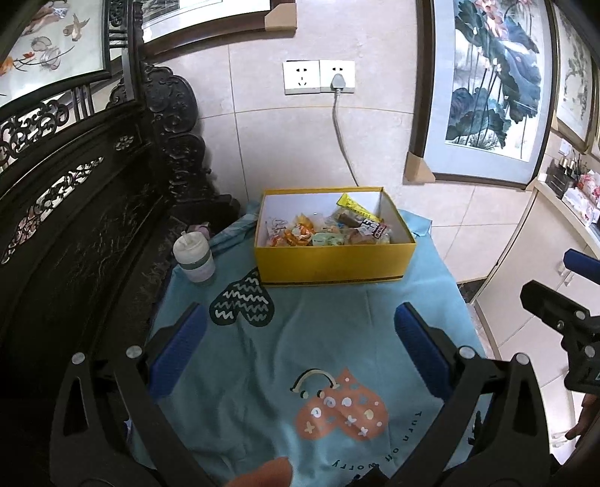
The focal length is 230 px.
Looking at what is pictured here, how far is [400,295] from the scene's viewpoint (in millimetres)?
469

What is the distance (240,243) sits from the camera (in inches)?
23.70

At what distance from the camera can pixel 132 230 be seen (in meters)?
0.408

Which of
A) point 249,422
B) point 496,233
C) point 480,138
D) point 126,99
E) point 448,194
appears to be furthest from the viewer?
point 496,233

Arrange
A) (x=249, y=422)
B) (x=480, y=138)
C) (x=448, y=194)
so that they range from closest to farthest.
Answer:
(x=249, y=422), (x=480, y=138), (x=448, y=194)

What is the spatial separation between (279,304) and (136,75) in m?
0.622

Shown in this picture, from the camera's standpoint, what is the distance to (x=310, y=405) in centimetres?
30.6

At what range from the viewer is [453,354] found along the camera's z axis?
0.206 feet

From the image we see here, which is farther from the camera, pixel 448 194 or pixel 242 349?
pixel 448 194

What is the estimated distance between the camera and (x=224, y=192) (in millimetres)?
661

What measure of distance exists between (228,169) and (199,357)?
0.489 meters

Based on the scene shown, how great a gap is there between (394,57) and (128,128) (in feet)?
2.138

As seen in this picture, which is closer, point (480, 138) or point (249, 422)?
point (249, 422)

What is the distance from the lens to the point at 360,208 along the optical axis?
24.02 inches

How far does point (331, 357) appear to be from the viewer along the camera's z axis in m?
0.377

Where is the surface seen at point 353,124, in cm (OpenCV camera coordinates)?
(14.0, -29.5, 53.7)

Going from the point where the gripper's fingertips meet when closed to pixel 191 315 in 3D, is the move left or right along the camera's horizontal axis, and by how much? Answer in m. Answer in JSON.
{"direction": "left", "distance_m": 0.049}

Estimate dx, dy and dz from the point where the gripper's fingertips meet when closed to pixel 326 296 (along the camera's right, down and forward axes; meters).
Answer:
(0.059, 0.091, 0.354)

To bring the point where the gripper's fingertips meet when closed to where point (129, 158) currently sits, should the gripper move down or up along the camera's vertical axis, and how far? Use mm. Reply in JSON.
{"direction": "up", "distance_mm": 211}

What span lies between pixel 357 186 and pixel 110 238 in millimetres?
646

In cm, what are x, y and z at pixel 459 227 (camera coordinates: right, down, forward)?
(65.3, -4.4, 77.3)

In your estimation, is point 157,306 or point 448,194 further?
point 448,194

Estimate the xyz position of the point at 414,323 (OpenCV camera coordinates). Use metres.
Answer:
(0.051, 0.038, 0.088)

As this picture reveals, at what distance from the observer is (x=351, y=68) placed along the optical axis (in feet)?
1.423

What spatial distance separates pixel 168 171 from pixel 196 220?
0.550 feet

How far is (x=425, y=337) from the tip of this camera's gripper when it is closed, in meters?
0.074

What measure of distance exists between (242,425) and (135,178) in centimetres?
53.9
